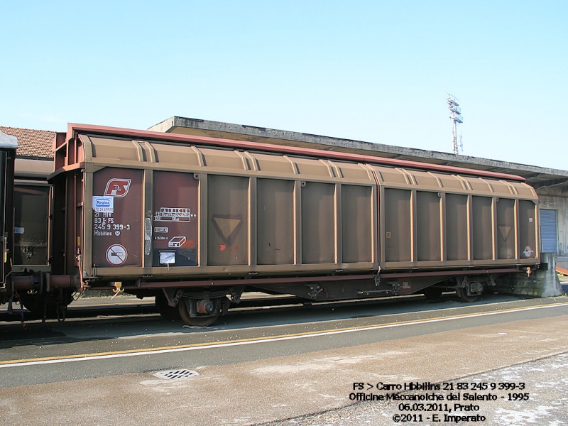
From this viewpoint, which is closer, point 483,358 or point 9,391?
point 9,391

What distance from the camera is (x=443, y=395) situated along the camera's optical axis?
5.05 m

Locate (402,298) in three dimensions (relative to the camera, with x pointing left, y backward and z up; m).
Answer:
(-3.37, -14.39, -2.43)

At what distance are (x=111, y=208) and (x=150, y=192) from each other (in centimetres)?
70

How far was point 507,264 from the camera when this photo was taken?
44.8 feet

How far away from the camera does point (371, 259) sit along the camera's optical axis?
11078mm

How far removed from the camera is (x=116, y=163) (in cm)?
843

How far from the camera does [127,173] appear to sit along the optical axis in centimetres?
854

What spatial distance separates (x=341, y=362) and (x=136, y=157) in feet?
15.9

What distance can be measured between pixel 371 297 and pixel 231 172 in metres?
4.56

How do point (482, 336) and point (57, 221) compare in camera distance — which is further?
point (57, 221)

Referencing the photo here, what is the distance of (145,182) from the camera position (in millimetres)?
8633

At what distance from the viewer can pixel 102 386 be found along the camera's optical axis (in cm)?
534

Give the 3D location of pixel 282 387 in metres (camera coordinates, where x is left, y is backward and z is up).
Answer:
(0.01, -5.32, -1.83)

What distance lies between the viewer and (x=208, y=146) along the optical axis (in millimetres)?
9672

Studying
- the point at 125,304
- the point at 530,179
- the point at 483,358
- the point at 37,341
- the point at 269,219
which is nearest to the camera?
the point at 483,358

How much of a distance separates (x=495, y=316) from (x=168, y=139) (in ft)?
24.8

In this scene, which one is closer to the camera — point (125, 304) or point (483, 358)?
point (483, 358)

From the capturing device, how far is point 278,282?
9961 millimetres

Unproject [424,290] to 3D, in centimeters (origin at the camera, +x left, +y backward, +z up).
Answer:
(-391, -1409, -214)

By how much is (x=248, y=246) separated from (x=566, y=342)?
17.8 ft

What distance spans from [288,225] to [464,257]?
5.23 metres

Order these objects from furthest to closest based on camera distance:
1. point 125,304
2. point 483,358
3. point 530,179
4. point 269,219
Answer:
point 530,179
point 125,304
point 269,219
point 483,358
